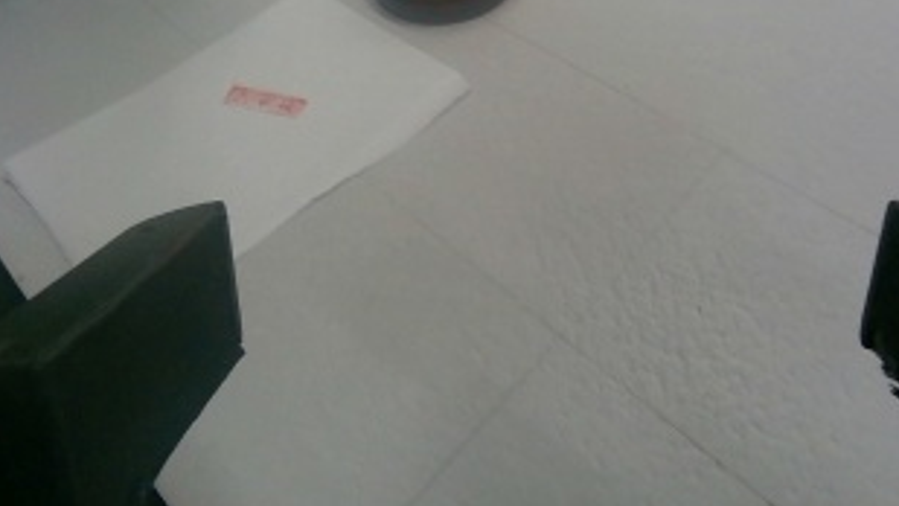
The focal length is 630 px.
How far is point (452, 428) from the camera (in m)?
0.18
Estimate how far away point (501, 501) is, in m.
0.17
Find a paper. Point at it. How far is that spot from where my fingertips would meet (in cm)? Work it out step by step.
Where the fingertips would meet: at (540, 233), depth ≈ 11.2 cm
Paper: at (309, 91), depth ≈ 25.8 cm
Forward = object depth − fingertip depth = 25.8 − 11.2 = 14.6 cm
Right of the fingertips ≈ -8.2 cm
Down from the fingertips ≈ -4.7 cm
Distance = √(forward² + right² + down²) = √(14.6² + (-8.2)² + (-4.7)²) = 17.4 cm
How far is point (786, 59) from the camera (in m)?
0.25
